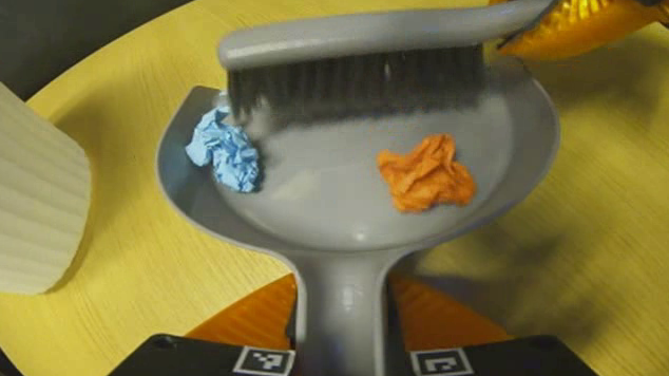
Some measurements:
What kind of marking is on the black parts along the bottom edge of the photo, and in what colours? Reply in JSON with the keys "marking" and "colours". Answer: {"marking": "square blocky tags", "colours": ["black", "white"]}
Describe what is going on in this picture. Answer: A gripper holds a grey dustpan by its handle over a yellowish wooden table, with two crumpled wads in the pan. A grey hand brush is held above the pan by something shiny and orange at the upper right. Part of a pale, ribbed container shows at the left.
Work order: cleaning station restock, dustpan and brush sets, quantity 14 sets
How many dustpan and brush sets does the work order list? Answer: The work order lists 14 sets.
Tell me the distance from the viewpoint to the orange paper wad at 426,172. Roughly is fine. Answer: 164 millimetres.
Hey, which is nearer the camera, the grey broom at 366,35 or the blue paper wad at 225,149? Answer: The grey broom.
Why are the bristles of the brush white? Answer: The brush's bristles aren't white; they are dark.
